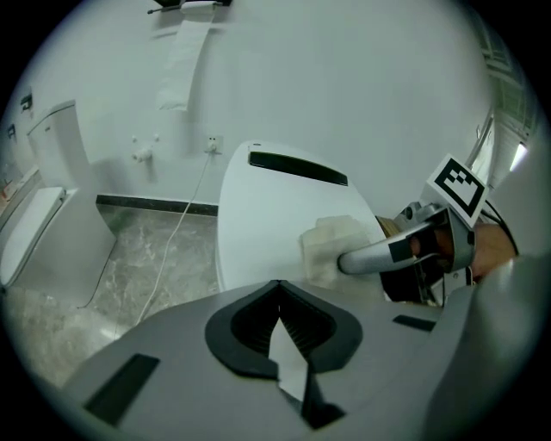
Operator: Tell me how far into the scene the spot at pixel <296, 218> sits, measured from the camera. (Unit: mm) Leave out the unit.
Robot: 217
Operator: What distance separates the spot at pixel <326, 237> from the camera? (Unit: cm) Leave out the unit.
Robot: 14.2
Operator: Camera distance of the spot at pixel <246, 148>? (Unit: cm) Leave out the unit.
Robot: 30.8
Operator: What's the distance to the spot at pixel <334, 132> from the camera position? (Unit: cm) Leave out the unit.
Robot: 50.2
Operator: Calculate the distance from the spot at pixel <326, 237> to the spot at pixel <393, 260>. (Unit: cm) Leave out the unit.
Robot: 7.2
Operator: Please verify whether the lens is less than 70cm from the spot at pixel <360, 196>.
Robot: Yes.
